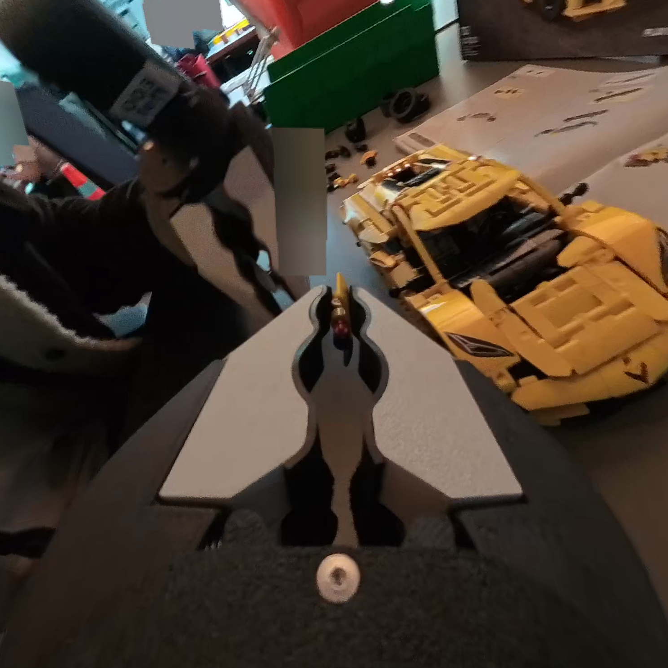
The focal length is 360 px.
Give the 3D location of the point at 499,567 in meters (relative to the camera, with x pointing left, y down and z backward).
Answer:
(-0.023, 0.032, -0.051)

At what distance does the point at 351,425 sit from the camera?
0.228 meters

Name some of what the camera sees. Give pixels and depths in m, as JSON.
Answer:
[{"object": "grey bench", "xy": [614, 481], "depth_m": 0.154}, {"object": "open instruction booklet", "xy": [661, 120], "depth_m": 0.262}, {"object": "yellow lego car", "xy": [535, 293], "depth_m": 0.181}]

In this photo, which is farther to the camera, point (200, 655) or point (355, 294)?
point (355, 294)

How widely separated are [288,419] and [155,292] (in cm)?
36.0

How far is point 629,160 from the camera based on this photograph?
0.247 m

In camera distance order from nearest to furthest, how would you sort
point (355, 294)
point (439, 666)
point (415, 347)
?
point (439, 666) < point (415, 347) < point (355, 294)

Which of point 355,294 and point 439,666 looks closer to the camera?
point 439,666

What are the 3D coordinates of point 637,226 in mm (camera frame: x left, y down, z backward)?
(-151, -54, -175)

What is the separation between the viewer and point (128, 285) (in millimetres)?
354

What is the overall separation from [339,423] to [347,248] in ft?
0.631

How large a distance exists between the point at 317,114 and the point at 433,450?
0.643m

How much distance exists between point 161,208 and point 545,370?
0.759ft

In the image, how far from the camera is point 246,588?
0.163 ft

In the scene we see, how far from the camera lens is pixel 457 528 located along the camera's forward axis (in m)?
0.061

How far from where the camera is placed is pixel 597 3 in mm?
358

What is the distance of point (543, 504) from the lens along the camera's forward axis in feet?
0.203

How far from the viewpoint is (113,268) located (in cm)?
33.6
